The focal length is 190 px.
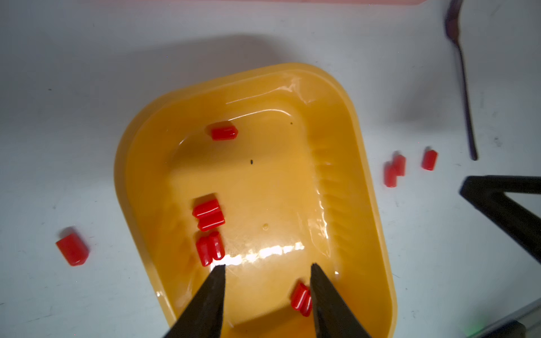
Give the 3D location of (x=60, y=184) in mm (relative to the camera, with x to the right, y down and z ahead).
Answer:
(-166, 14, 151)

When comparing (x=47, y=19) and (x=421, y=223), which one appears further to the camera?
(x=421, y=223)

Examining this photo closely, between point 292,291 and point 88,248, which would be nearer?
point 88,248

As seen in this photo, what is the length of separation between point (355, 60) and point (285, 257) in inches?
8.50

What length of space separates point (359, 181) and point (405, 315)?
23.4 centimetres

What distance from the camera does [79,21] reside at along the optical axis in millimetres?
146

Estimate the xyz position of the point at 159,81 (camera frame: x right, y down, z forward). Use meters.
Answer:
(-0.094, -0.068, 0.163)

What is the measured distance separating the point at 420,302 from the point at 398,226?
0.117m

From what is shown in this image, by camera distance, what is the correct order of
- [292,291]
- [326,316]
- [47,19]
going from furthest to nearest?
[292,291]
[47,19]
[326,316]

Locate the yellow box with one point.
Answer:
(137,187)

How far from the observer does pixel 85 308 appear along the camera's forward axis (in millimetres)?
162

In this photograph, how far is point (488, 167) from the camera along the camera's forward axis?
27.8cm

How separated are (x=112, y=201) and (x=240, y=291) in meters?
0.142

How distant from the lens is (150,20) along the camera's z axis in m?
0.158

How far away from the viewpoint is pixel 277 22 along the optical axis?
18.5cm

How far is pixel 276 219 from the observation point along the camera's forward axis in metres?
0.196

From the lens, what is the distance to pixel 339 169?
17.1 cm

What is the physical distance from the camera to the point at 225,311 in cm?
18.8
